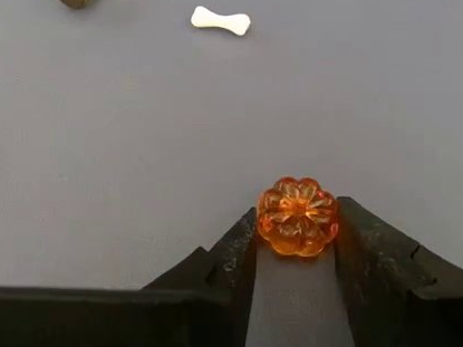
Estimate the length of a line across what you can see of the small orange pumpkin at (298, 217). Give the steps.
Real size ≈ 2.0 cm
Endpoints: (257, 217), (337, 217)
Apparent size = 337 − 257 = 80 px
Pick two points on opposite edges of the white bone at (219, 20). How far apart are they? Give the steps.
Real size ≈ 2.1 cm
Endpoints: (192, 15), (249, 26)
Apparent size = √((249 − 192)² + (26 − 15)²) = 58 px
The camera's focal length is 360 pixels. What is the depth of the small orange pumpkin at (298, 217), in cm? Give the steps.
Distance from the camera = focal length × real size ÷ apparent size = 360 × 2.0 ÷ 80 = 9.0 cm
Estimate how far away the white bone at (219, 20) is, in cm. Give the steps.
Distance from the camera = focal length × real size ÷ apparent size = 360 × 2.1 ÷ 58 = 13.0 cm
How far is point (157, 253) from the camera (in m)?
0.090
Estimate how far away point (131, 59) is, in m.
0.122
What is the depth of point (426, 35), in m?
0.129
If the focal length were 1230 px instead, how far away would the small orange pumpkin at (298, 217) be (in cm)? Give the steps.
Distance from the camera = focal length × real size ÷ apparent size = 1230 × 2.0 ÷ 80 = 30.8 cm
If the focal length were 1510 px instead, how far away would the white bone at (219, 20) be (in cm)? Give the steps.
Distance from the camera = focal length × real size ÷ apparent size = 1510 × 2.1 ÷ 58 = 54.7 cm
